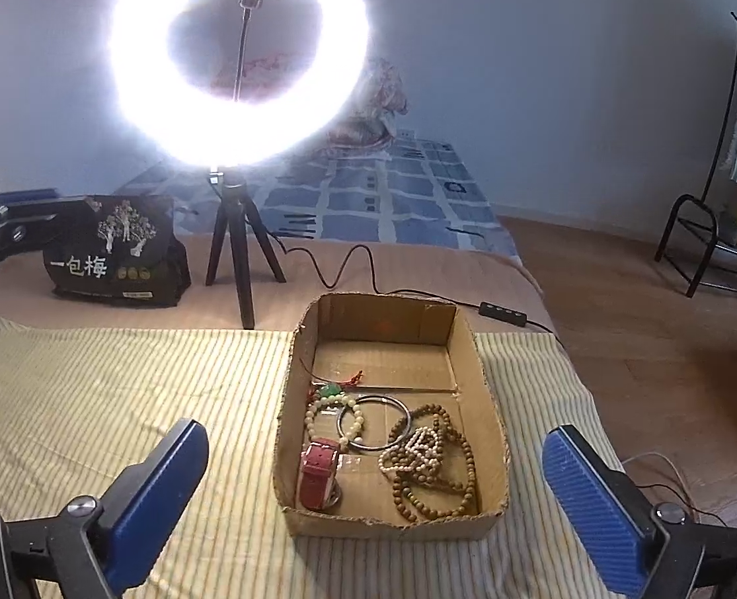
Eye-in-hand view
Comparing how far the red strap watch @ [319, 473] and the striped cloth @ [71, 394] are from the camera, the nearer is the red strap watch.
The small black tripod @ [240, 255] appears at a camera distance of 48.7 centimetres.
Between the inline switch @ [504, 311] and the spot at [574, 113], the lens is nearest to the inline switch @ [504, 311].
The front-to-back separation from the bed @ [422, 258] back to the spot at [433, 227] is 14.8 centimetres.
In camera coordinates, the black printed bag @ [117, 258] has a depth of 48.5 centimetres.
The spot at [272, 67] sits 106.2 centimetres from the camera.
